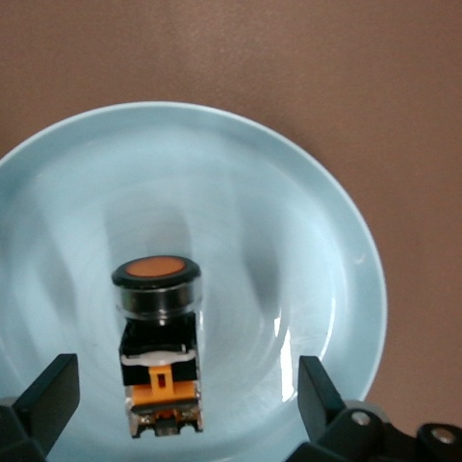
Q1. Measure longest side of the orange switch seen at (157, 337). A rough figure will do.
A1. 7 cm

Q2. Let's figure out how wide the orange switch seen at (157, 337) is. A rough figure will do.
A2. 3 cm

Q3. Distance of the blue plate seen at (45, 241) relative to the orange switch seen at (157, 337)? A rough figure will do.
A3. 7 cm

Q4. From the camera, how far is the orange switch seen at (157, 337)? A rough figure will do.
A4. 14 cm

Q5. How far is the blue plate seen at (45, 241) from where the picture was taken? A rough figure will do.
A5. 16 cm

